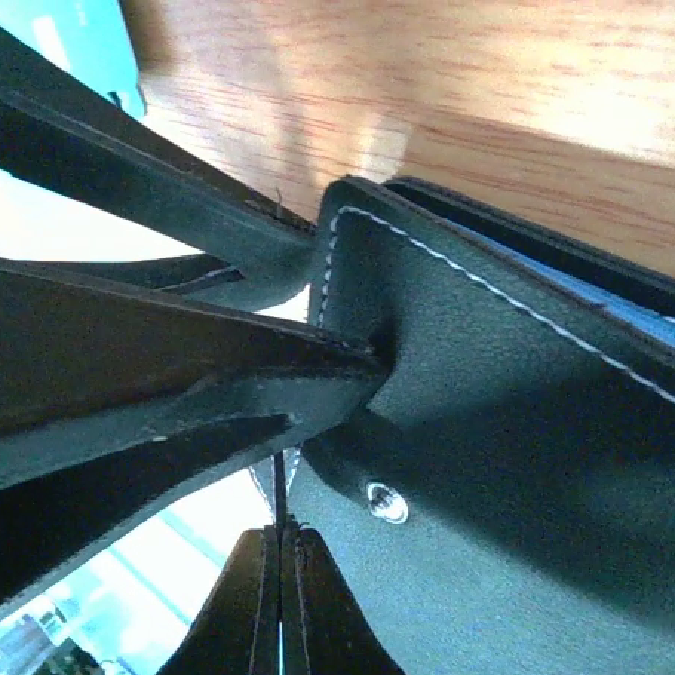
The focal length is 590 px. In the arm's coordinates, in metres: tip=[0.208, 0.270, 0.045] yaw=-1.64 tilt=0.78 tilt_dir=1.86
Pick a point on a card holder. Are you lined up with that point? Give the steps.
Card holder: at (548, 490)
Spot straight below the gripper: (357, 483)
Error right in the image ~ 0.029 m
Error up in the image ~ 0.023 m
Image right, in the arm's axes = (cos(yaw), sin(yaw)) = (cos(-1.64), sin(-1.64)) = (-0.069, -0.998)
Image up, in the arm's axes = (-sin(yaw), cos(yaw)) = (0.998, -0.069)
Move = error right * image right + error up * image up = 0.029 * (-0.069, -0.998) + 0.023 * (0.998, -0.069) = (0.021, -0.031) m
New position = tip + move = (0.208, 0.270) + (0.021, -0.031) = (0.229, 0.239) m
Length of the move = sqrt(0.021**2 + (-0.031)**2) = 0.037 m
Lined up (within 0.02 m)? 0.037 >= 0.02, so no
